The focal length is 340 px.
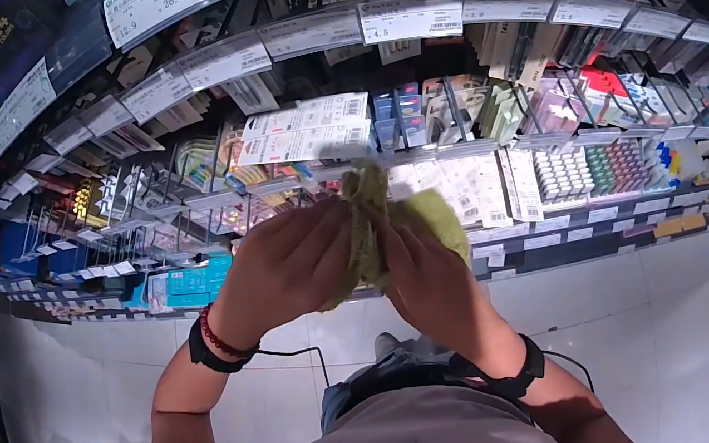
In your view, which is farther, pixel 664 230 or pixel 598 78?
pixel 664 230

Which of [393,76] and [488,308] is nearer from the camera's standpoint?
[488,308]

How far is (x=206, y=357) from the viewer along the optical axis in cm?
25.8

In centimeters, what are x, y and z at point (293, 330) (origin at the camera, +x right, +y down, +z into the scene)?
(-27.3, 46.9, 142.3)

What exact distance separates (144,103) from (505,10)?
335 millimetres

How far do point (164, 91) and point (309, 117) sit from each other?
0.266m

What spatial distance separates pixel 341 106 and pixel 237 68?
25.3 cm

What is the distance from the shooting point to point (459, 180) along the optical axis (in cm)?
70.9

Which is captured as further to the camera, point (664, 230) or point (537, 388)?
point (664, 230)

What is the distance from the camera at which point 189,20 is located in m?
0.372

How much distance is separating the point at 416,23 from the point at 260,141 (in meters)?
0.344

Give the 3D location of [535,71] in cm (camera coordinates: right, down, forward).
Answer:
(25.4, -22.0, 40.8)

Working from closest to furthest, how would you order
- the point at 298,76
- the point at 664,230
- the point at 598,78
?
the point at 598,78 < the point at 298,76 < the point at 664,230

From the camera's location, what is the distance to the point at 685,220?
1.006 m

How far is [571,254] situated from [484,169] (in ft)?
2.451

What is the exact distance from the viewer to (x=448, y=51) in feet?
1.985

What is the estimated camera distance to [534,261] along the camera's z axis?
3.780 ft

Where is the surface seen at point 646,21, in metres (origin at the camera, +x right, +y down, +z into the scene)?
(0.272, -0.200, 0.194)

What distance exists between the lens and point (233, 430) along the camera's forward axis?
1215mm

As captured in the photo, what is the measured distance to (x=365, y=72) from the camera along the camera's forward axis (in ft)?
1.917

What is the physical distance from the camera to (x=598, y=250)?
109.3cm

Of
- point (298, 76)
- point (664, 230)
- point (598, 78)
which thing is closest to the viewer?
point (598, 78)

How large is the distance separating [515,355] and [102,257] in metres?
1.128
